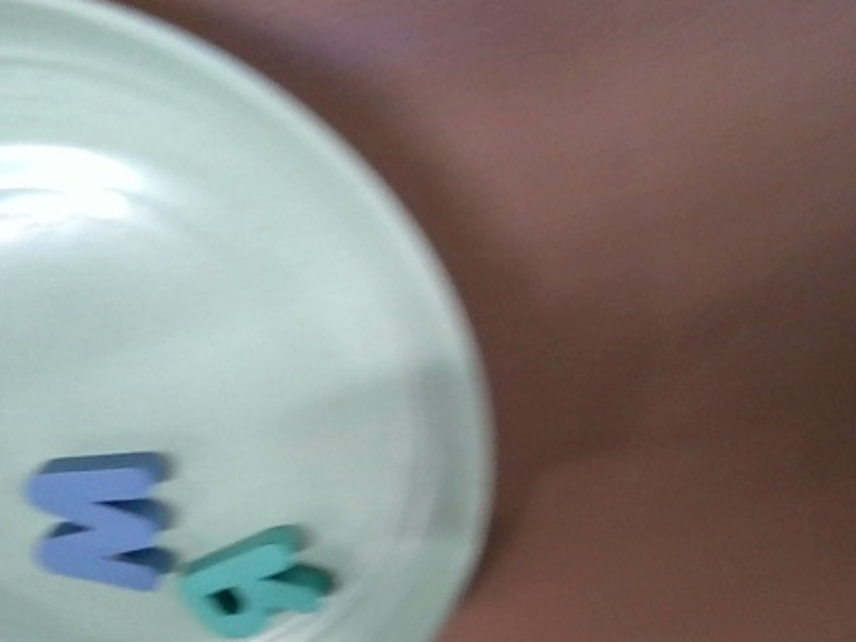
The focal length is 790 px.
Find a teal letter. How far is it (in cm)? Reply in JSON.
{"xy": [253, 578], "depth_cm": 20.8}
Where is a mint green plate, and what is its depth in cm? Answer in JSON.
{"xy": [112, 226], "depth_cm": 17.5}
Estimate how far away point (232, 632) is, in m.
0.216
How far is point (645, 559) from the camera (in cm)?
22.6
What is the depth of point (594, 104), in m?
0.172
